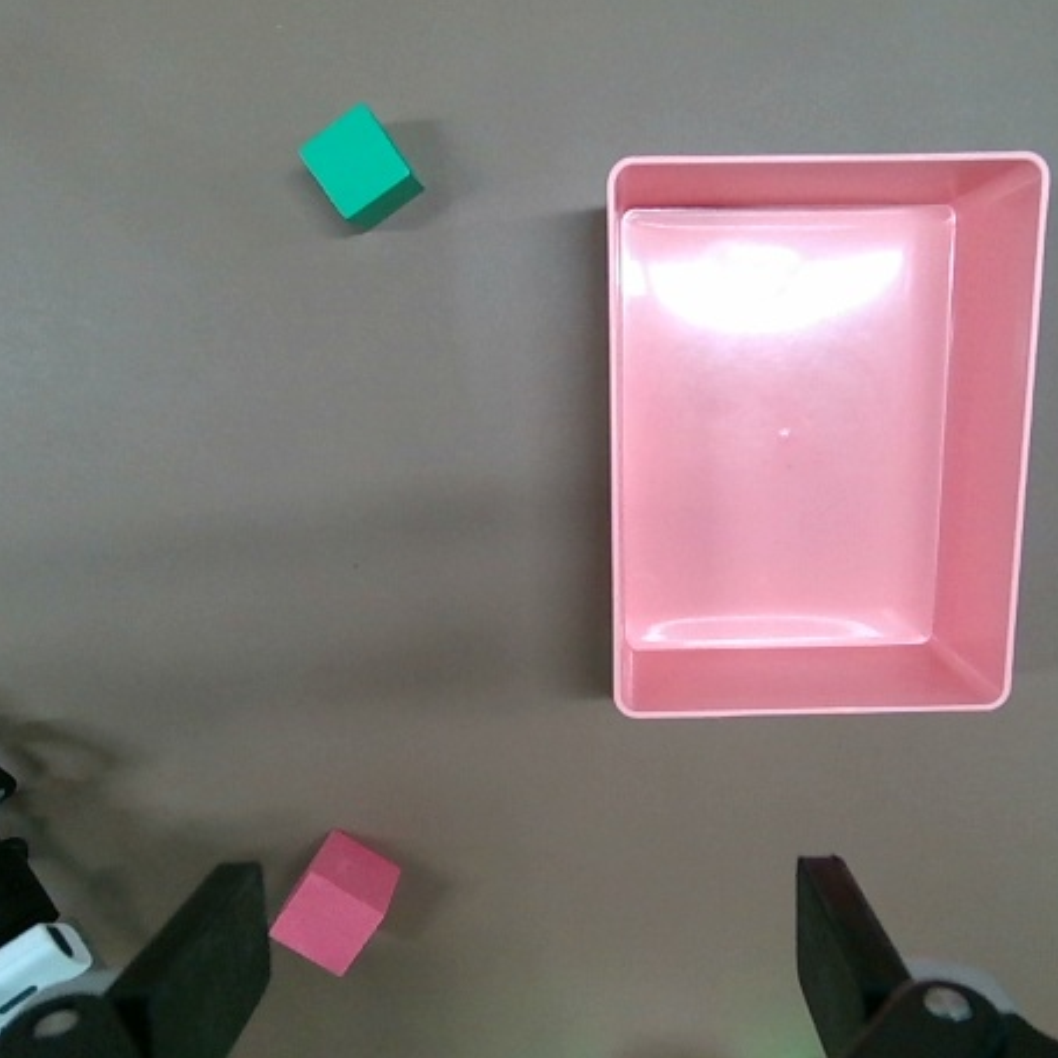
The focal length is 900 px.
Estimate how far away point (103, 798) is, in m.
0.663
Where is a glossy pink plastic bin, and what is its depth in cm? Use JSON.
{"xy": [1005, 447], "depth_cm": 53.2}
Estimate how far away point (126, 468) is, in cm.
61.3
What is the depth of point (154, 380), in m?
0.601
